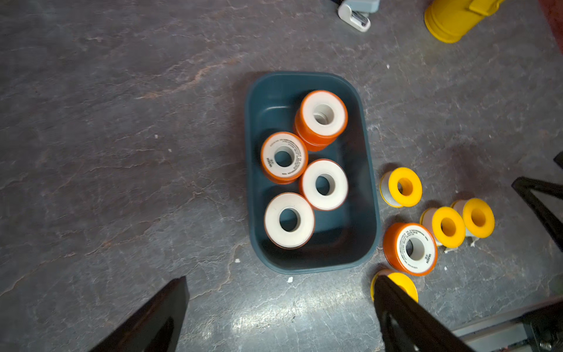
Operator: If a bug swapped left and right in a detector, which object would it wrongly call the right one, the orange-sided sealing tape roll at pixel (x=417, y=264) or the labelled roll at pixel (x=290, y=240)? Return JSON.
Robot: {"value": "the labelled roll"}
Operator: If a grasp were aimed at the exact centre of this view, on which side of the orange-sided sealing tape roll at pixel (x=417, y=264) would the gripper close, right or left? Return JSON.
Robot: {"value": "left"}
